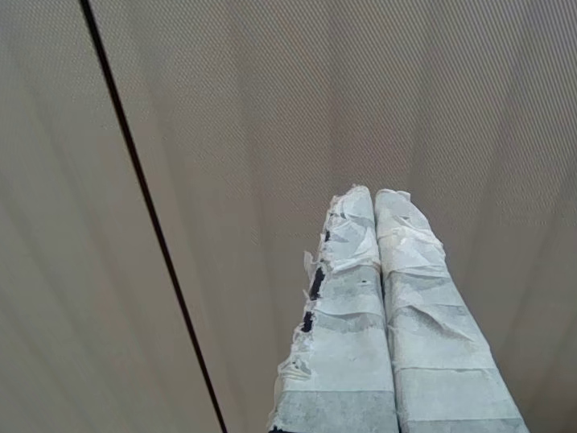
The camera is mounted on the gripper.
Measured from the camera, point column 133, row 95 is 274 millimeters away.
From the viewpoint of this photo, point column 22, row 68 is 269 millimeters away.
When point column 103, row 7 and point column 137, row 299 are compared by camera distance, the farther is point column 137, row 299.
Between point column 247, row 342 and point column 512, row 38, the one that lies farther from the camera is point column 247, row 342.
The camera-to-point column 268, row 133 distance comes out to 283 millimeters.
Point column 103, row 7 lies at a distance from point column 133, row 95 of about 43 millimeters.
